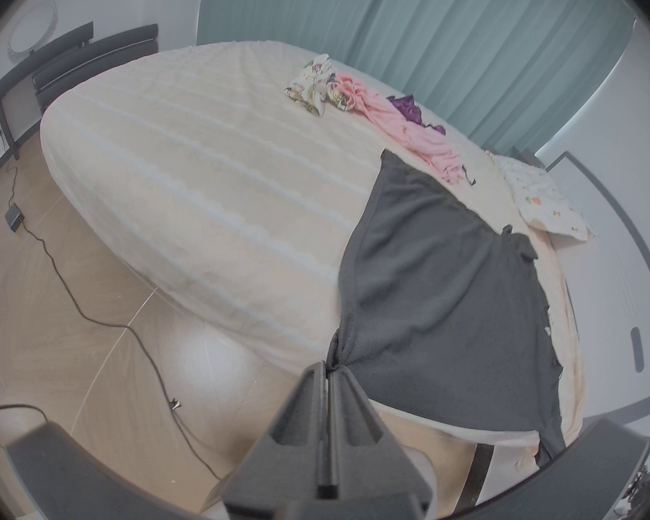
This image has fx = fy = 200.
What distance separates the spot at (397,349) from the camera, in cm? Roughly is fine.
18
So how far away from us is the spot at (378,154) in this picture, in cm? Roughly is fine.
37
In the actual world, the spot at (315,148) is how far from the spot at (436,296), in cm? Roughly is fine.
30
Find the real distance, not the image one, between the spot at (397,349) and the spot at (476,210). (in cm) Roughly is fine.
46
